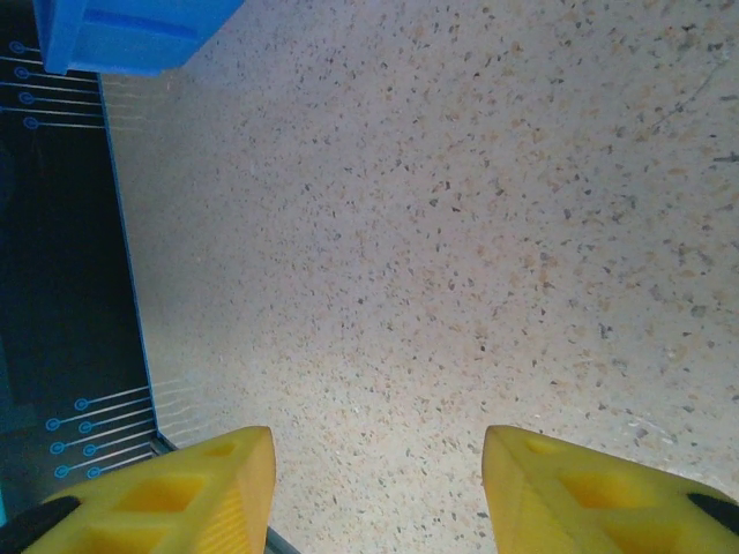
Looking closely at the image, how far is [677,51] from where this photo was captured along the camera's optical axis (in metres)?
0.112

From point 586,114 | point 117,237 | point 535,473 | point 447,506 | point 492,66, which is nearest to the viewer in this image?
point 535,473

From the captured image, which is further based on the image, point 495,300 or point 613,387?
point 495,300

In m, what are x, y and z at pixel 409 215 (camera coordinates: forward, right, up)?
(0.195, 0.016, 0.029)

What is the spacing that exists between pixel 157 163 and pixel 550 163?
1.504 feet

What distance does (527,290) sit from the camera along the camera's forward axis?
0.155 metres

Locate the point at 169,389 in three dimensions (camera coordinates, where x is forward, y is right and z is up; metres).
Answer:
(0.590, -0.265, -0.142)

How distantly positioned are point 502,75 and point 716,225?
3.14 inches

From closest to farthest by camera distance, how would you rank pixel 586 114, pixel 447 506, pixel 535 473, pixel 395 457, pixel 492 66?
pixel 535 473, pixel 586 114, pixel 492 66, pixel 447 506, pixel 395 457

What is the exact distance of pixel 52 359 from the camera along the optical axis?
67.0 centimetres

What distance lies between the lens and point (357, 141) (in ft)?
0.707

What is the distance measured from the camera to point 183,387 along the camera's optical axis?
53.4 cm

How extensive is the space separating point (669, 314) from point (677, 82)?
2.36 inches

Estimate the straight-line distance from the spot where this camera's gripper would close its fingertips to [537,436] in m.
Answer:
0.032

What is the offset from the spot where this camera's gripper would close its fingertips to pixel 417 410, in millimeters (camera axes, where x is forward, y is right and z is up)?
(115, 20, -25)

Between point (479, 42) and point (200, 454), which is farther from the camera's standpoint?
point (479, 42)

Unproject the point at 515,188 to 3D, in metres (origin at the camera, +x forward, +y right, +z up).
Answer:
(0.153, 0.049, 0.032)

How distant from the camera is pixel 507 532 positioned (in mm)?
79

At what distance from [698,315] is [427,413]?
11.7 cm

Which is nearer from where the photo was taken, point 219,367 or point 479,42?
point 479,42

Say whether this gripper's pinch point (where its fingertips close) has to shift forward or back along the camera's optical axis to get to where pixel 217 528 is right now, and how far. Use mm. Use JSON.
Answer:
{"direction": "back", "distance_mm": 30}

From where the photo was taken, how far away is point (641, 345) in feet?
0.421

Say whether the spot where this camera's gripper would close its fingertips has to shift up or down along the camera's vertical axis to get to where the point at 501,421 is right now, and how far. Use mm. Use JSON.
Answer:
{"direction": "down", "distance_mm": 19}

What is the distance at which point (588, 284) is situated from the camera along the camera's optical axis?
5.43 inches

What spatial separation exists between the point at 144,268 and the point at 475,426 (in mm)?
548

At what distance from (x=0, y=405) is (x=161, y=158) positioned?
45.8 cm

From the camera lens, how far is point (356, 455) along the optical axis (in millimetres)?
255
